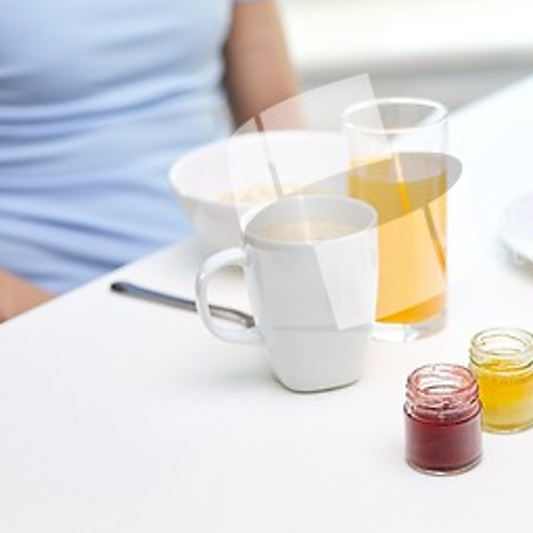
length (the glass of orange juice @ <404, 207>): 0.145 metres
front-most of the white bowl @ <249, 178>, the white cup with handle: the white cup with handle
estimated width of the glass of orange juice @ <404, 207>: 0.057 metres
